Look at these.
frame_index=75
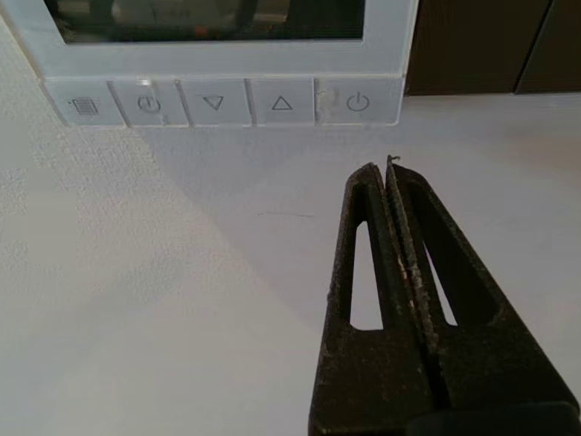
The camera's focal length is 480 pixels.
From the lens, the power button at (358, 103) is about eleven centimetres away.
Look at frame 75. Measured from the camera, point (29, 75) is fourteen centimetres away.
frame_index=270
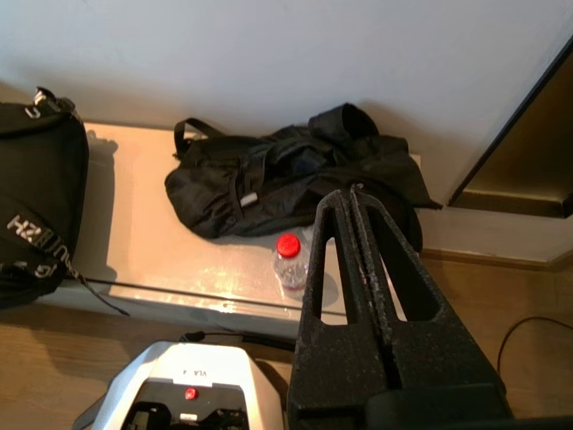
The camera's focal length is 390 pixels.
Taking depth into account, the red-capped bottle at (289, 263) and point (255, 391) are sixty-four centimetres apart.
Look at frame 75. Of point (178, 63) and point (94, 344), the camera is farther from point (94, 344).
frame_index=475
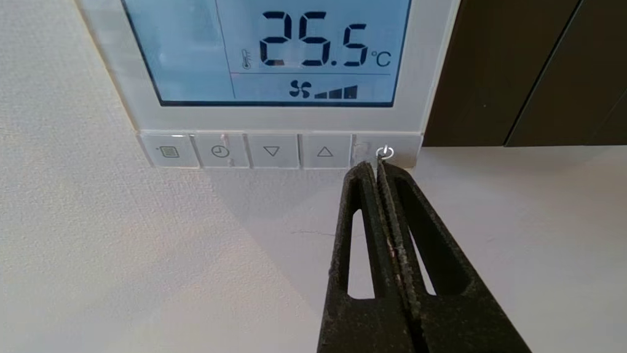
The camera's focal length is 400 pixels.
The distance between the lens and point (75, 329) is twenty-nine centimetres.
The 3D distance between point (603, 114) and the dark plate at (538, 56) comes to four centimetres.
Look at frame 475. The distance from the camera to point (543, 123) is twelve centimetres.
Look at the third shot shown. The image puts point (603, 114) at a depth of twelve centimetres.
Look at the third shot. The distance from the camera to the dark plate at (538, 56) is ten centimetres.
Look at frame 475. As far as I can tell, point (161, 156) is twelve centimetres from the camera.
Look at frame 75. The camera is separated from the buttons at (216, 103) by twelve centimetres.
